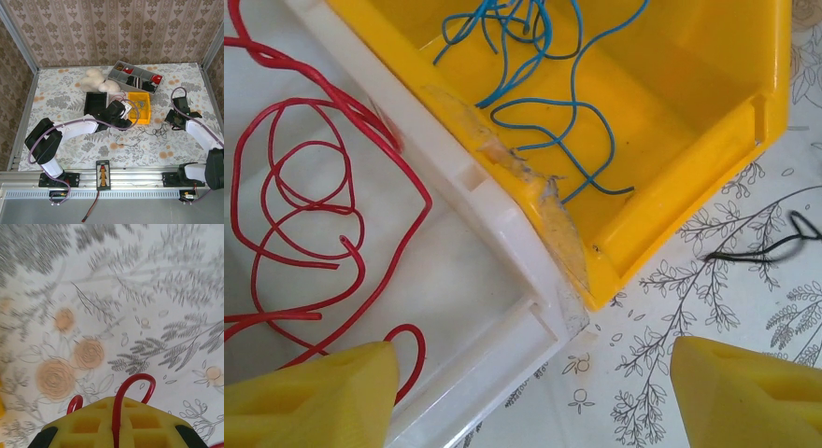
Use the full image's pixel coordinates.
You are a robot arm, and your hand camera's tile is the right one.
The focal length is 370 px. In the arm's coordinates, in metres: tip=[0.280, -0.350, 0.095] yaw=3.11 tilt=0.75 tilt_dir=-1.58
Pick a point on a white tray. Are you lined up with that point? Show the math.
White tray: pixel (495, 280)
Where the gripper would land if it went straight down: (535, 351)
Error right in the image ≈ -0.019 m
Error up in the image ≈ 0.031 m
Image right, in the arm's axes = (cos(yaw), sin(yaw)) = (cos(3.11), sin(3.11)) = (-1.000, 0.032)
Image up, in the arm's axes = (-sin(yaw), cos(yaw)) = (-0.032, -1.000)
Move = error right × image right + error up × image up = -0.019 × (-1.000, 0.032) + 0.031 × (-0.032, -1.000) = (0.018, -0.032) m
Goal = tip + move = (0.280, -0.350) + (0.018, -0.032) = (0.298, -0.382) m
Length of the move = √(0.018² + (-0.032)²) = 0.037 m
Lined up (within 0.02 m)? 0.037 ≥ 0.02, so no
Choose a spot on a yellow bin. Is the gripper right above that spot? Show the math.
Yellow bin: pixel (692, 102)
Where the gripper would land if it went straight down: (535, 351)
Error right in the image ≈ 0.078 m
Error up in the image ≈ 0.113 m
Image right, in the arm's axes = (cos(yaw), sin(yaw)) = (cos(3.11), sin(3.11)) = (-1.000, 0.032)
Image up, in the arm's axes = (-sin(yaw), cos(yaw)) = (-0.032, -1.000)
Move = error right × image right + error up × image up = 0.078 × (-1.000, 0.032) + 0.113 × (-0.032, -1.000) = (-0.082, -0.111) m
Goal = tip + move = (0.280, -0.350) + (-0.082, -0.111) = (0.198, -0.461) m
Length of the move = √((-0.082)² + (-0.111)²) = 0.138 m
Lined up (within 0.02 m)? 0.138 ≥ 0.02, so no
